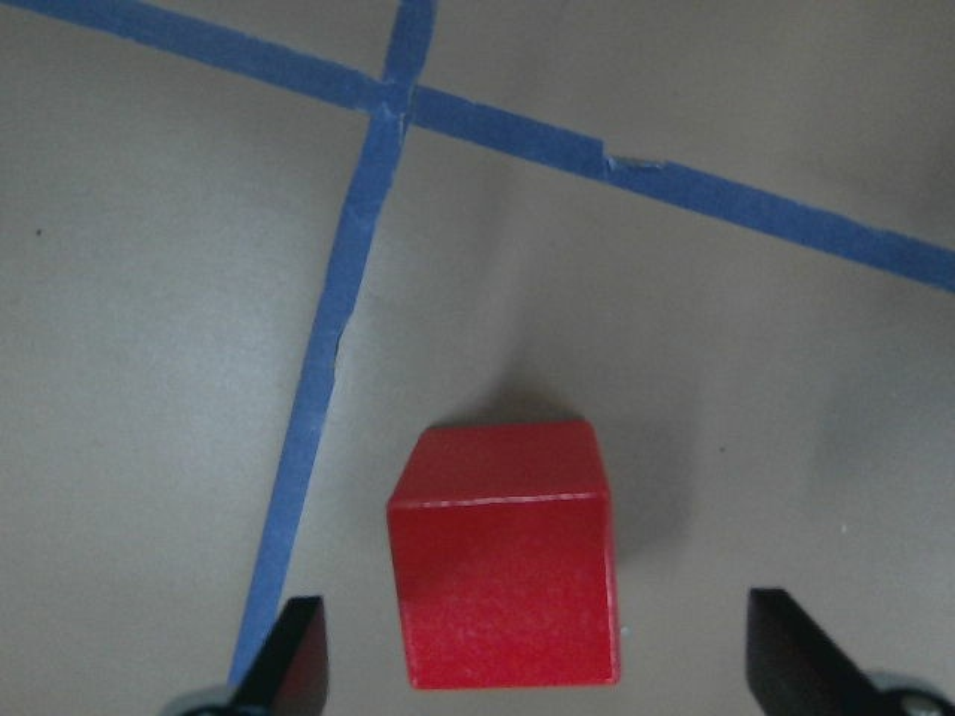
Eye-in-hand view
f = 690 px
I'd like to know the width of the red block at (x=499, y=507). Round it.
Just about 5 cm.
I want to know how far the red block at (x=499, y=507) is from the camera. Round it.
It's 15 cm away.
